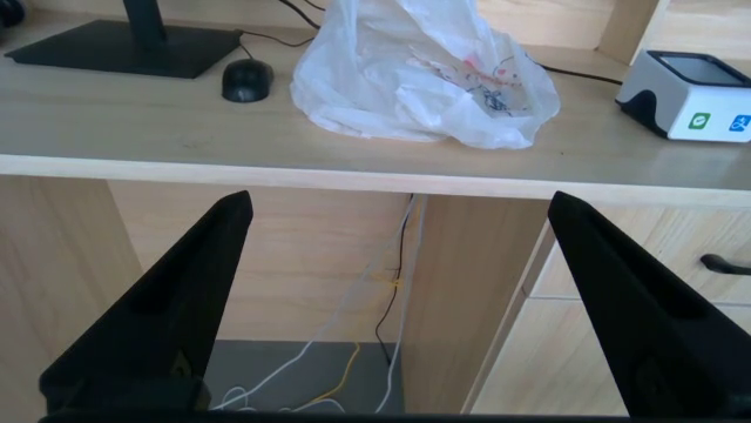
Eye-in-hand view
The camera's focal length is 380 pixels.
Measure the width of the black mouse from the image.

53 mm

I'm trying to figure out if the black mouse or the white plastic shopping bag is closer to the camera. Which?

The white plastic shopping bag

